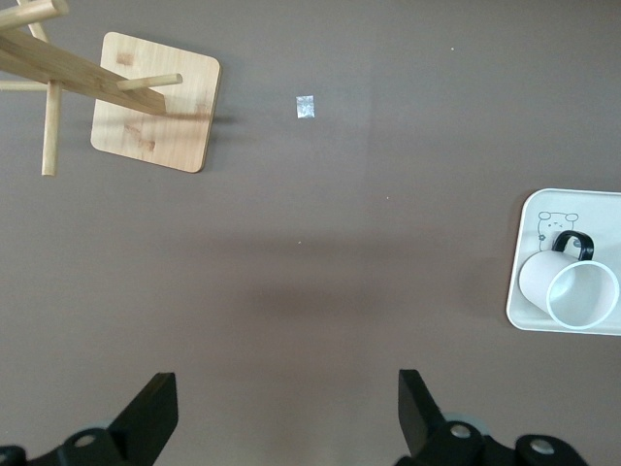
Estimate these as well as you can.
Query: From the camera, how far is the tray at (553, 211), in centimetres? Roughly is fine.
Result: 55 cm.
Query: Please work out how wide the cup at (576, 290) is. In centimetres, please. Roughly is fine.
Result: 9 cm.
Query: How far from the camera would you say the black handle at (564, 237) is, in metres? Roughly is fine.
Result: 0.54 m.
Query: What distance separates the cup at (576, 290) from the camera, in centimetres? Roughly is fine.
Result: 56 cm.
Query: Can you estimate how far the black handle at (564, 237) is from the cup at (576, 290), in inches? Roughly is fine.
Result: 4 in.
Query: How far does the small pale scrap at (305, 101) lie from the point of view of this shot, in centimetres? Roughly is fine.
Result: 53 cm.
